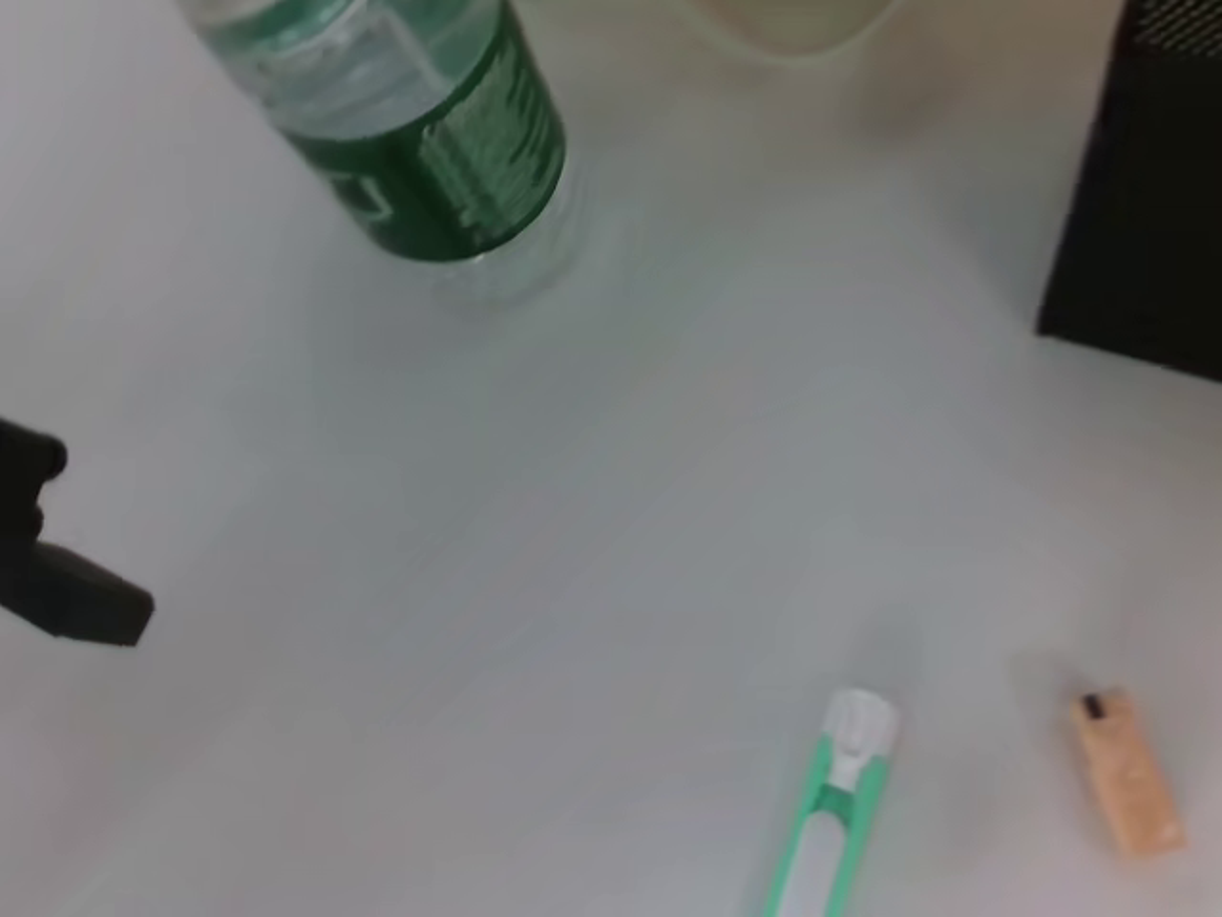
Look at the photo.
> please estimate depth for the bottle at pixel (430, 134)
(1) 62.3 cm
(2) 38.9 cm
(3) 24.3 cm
3
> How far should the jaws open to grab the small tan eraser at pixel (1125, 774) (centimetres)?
1.3 cm
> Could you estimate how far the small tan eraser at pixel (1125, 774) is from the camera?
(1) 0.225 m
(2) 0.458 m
1
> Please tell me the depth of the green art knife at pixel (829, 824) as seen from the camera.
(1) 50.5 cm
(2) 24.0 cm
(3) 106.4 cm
2
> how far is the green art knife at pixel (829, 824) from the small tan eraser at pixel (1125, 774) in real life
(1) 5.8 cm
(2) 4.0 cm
1
